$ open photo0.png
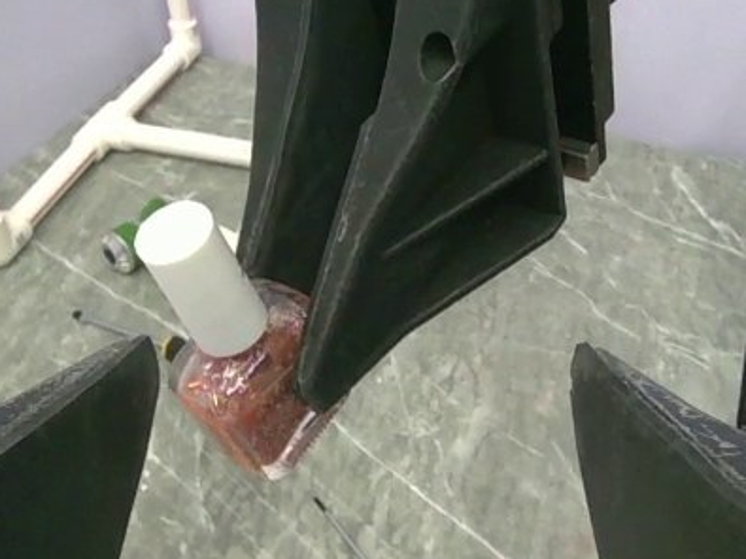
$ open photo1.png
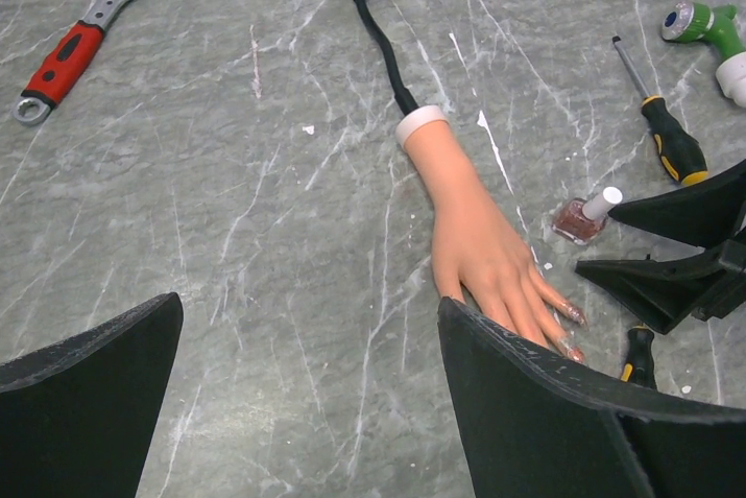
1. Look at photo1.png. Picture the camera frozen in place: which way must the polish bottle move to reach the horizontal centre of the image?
Left
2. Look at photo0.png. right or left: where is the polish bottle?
Left
